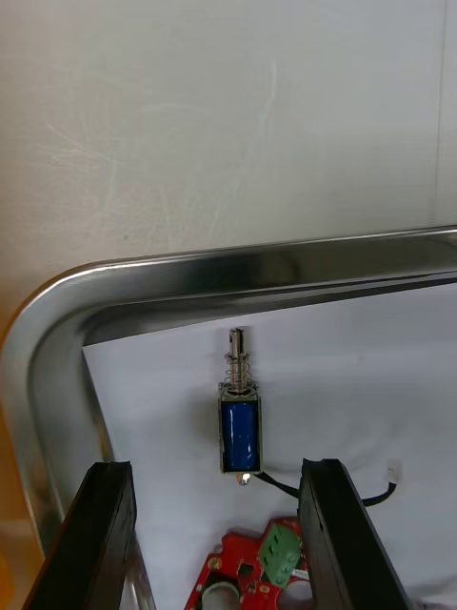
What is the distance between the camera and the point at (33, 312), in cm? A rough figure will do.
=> about 10 cm
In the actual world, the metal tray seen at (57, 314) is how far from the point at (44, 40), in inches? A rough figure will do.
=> about 3 in
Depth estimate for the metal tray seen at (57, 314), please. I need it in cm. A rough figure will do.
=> about 10 cm
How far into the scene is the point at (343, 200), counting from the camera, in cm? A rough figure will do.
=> about 13 cm
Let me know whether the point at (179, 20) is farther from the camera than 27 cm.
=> no
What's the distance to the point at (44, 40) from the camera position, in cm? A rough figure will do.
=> about 11 cm
